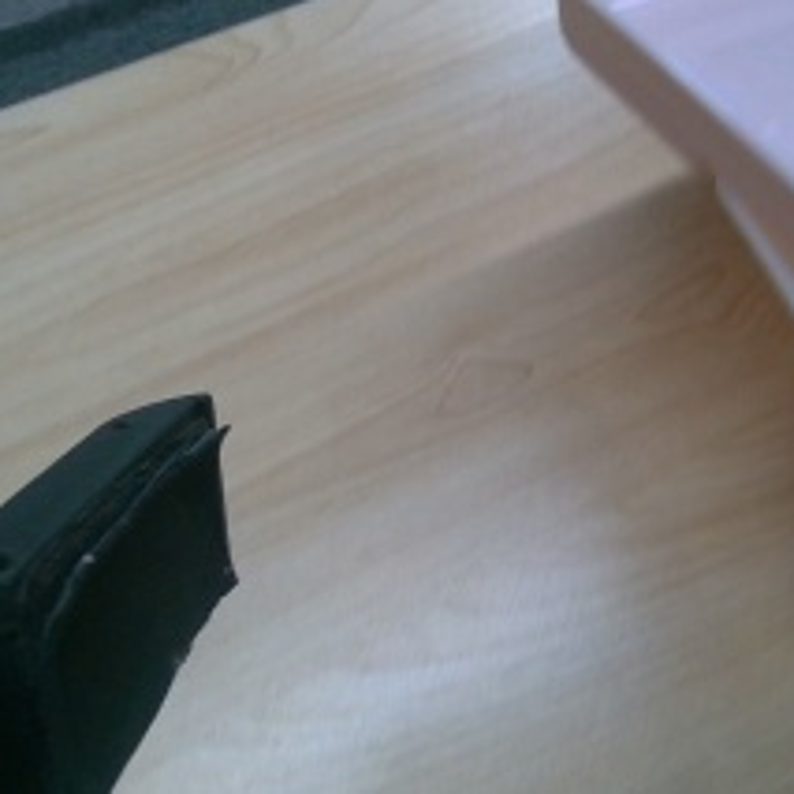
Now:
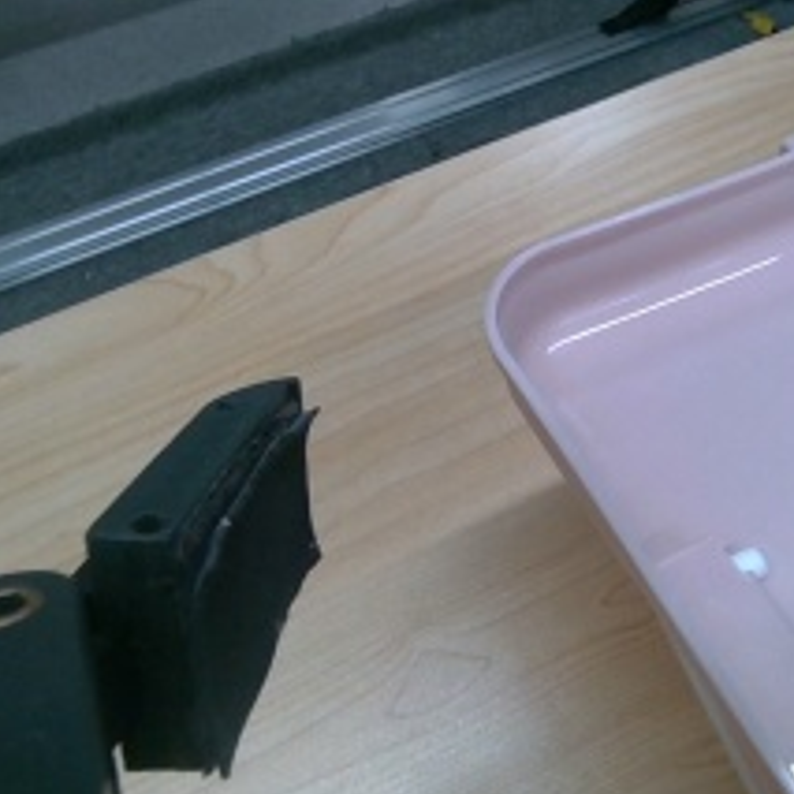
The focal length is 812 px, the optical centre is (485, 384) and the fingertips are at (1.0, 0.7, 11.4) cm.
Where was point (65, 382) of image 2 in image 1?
[98, 140]
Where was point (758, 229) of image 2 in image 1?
out of view
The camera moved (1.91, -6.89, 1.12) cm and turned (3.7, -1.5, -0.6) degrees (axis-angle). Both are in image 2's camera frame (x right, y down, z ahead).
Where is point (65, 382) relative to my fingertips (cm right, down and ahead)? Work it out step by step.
Same point in image 1: (98, 140)
Lens distortion: small
With the camera's turn undone = (98, 140) rotated by (-3.7, 1.5, 0.6) degrees = (132, 195)
Parallax in y = 195 − 382 = -187 px
Pixels from centre = 195 − 384 = -189 px
Depth = (focal length × move down − pixels from centre × move ahead) / parallax = (812 × (-6.89) − (-189) × 1.12) / (-187) = (-5594.68 − (-211.68)) / (-187) = -5383 / (-187) = 28.8 cm
Right of the camera = (x − centre x) × depth / focal length = (65 − 485) × 28.8 / 812 = -14.9 cm
Down from the camera = (y − centre y) × depth / focal length = (382 − 384) × 28.8 / 812 = -0.1 cm
Offset = (right, down, depth) − fingertips = (-14.9, -0.1, 28.8) − (1.0, 0.7, 11.4) = (-15.9, -0.8, 17.4) cm
Between the fingers? no
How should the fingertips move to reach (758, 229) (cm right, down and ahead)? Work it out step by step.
Same point in image 1: out of view, so can't triangulate
Depth ≈ 20.3 cm
Right of the camera = (x − centre x) × depth / focal length = (758 − 485) × 20.3 / 812 = 6.8 cm
Down from the camera = (y − centre y) × depth / focal length = (229 − 384) × 20.3 / 812 = -3.9 cm
Offset = (right, down, depth) − fingertips = (6.8, -3.9, 20.3) − (1.0, 0.7, 11.4) = (5.8, -4.6, 8.9) cm
Between the fingers? no
